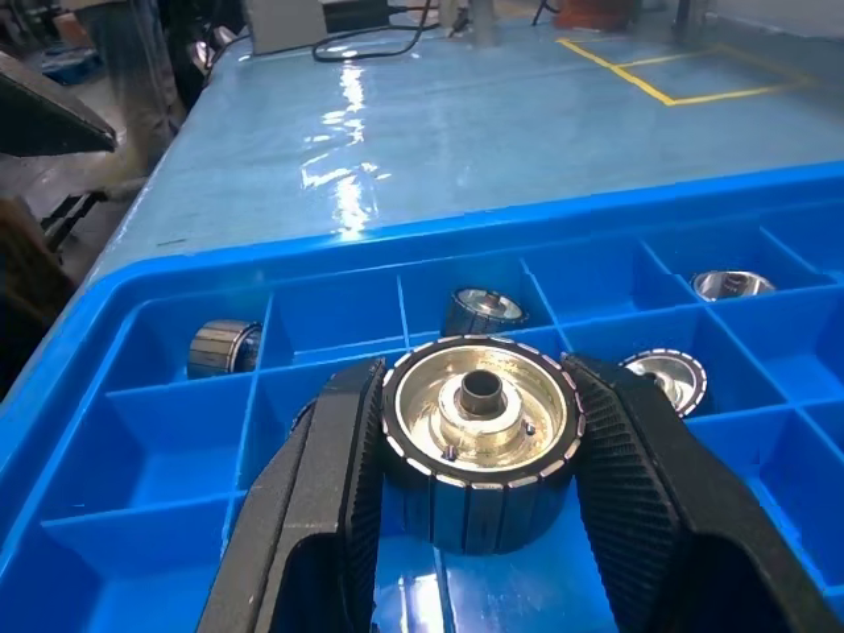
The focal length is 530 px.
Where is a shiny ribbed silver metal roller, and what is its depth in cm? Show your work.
Pixel: (484, 422)
Edge pixels: (483, 336), (483, 553)
Span in pixels = 553 - 336 = 217 px
True span ≈ 3.7 cm
Distance = focal length * true span / span in pixels = 530 * 3.7 / 217 = 9.0 cm
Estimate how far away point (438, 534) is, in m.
0.08
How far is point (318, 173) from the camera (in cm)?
45.6
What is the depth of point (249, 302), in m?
0.21
